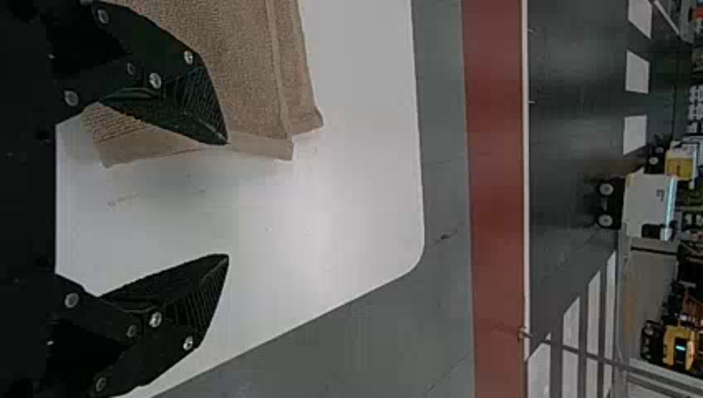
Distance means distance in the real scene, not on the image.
Operator: What distance separates the spot at pixel (644,236) from the spot at pixel (468,83)?
Robot: ~3.36 meters
Operator: What's the distance to the spot at pixel (655,229) from the camera position?
Robot: 3.88 meters, roughly.
Operator: What depth does the camera see the spot at pixel (468,83) at?
Robot: I'd estimate 2.06 meters.
Operator: Judge whether the spot at pixel (533,33) lies more than 2 meters away from the camera.
Robot: Yes
Operator: Can you tell me which is farther away, the spot at pixel (256,128) or the spot at pixel (138,169)?
Robot: The spot at pixel (256,128), I'd say.
